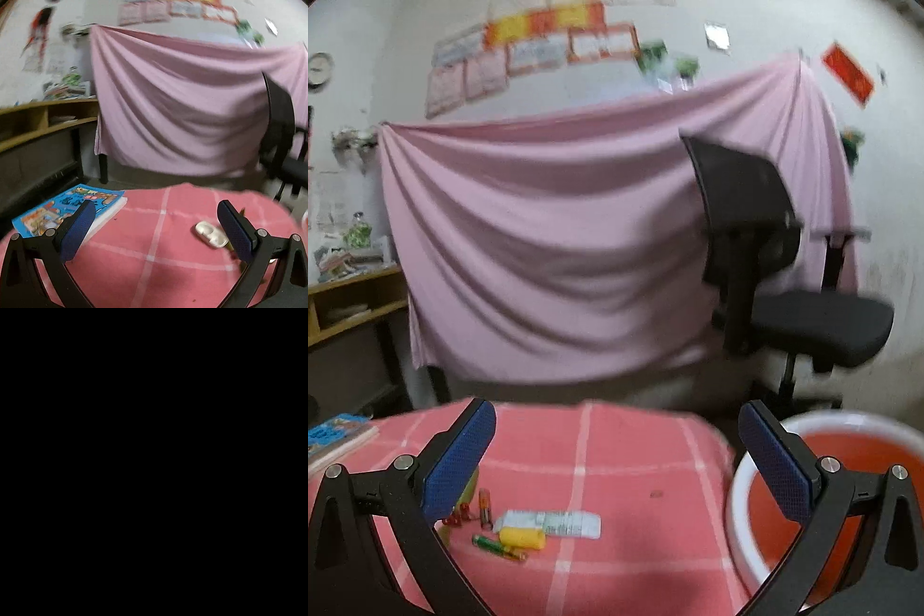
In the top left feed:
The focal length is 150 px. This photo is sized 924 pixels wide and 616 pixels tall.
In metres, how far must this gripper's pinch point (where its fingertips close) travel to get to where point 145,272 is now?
0.096

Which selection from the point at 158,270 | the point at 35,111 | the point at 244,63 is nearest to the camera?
the point at 158,270

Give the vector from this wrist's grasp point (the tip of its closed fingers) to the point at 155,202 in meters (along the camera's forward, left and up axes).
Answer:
(0.136, -0.003, -0.051)

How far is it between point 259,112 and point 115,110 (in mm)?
988

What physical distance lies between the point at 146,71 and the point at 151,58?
4.37 inches

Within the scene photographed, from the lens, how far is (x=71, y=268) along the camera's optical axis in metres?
0.113

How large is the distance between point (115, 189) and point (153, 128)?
579 millimetres

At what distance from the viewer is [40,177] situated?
81.8 centimetres

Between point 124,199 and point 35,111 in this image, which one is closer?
point 124,199

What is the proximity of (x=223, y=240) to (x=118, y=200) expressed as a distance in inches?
7.50

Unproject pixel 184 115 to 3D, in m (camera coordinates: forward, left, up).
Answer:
(0.878, -0.195, 0.243)

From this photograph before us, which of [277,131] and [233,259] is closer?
[233,259]

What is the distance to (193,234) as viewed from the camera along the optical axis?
0.614 feet

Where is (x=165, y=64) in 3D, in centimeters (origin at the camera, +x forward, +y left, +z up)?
(82.3, -7.7, 59.0)

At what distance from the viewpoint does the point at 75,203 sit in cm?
23.1

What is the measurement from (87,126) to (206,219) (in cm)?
115.0

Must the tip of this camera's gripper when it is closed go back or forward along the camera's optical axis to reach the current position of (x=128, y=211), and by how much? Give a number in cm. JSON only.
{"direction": "forward", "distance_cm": 10.9}

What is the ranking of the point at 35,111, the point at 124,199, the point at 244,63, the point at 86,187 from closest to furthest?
the point at 124,199 → the point at 86,187 → the point at 35,111 → the point at 244,63

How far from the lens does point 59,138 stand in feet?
3.295

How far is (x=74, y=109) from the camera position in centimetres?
88.4

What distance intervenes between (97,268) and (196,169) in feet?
3.031

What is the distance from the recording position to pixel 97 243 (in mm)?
161

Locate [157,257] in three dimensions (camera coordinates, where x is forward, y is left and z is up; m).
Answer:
(0.147, -0.004, -0.128)

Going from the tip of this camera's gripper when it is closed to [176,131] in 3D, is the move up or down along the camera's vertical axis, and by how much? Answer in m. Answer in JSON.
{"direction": "up", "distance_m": 0.183}

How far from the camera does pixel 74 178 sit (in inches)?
45.86

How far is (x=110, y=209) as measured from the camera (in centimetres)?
22.2

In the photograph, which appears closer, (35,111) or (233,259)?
(233,259)
